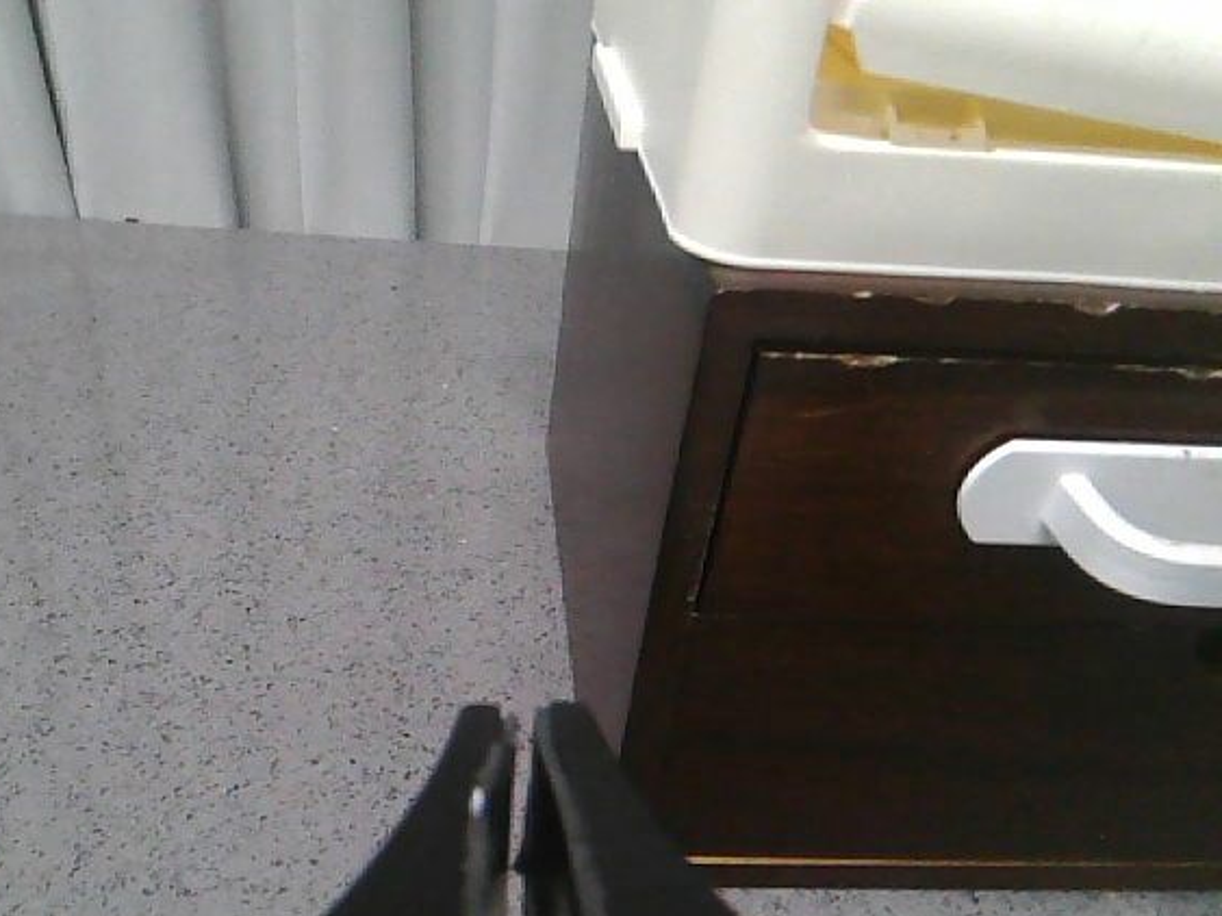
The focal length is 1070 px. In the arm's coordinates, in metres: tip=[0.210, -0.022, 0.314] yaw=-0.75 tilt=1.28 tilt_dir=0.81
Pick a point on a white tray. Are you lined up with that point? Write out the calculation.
White tray: pixel (769, 155)
Spot straight below the gripper: below the picture
Error right in the picture ≈ 0.048 m
Error up in the picture ≈ 0.141 m
Picture right, in the arm's axes = (cos(yaw), sin(yaw)) = (cos(-0.75), sin(-0.75)) = (0.732, -0.682)
Picture up, in the arm's axes = (-sin(yaw), cos(yaw)) = (0.682, 0.732)
Move = error right × picture right + error up × picture up = 0.048 × (0.732, -0.682) + 0.141 × (0.682, 0.732) = (0.131, 0.070) m
Goal = tip + move = (0.210, -0.022) + (0.131, 0.070) = (0.341, 0.048) m
Distance to move = √(0.131² + 0.070²) = 0.149 m
Lined up (within 0.02 m)? 0.149 ≥ 0.02, so no
